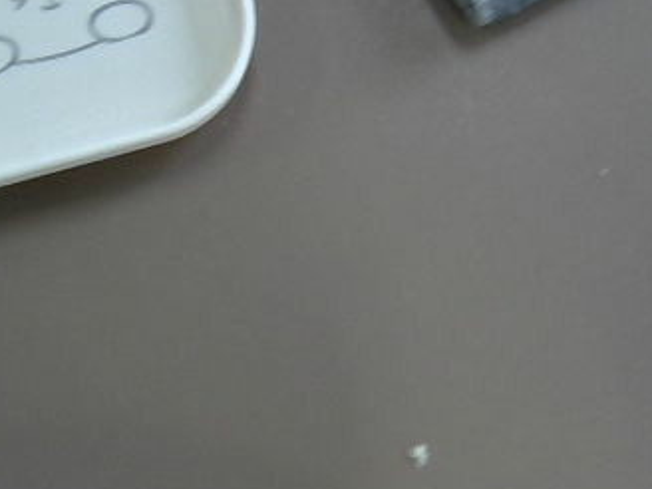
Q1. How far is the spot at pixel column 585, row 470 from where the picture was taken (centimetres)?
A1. Around 24.9 centimetres.

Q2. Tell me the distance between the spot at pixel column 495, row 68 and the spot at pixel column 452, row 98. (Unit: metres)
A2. It's about 0.016 metres.

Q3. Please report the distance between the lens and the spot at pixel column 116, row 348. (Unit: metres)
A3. The depth is 0.259 metres.

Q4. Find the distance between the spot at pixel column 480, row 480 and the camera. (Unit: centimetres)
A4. Depth: 24.9 centimetres.

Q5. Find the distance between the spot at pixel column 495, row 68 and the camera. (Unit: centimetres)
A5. Close to 27.3 centimetres.

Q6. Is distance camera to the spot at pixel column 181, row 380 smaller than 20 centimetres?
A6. No.

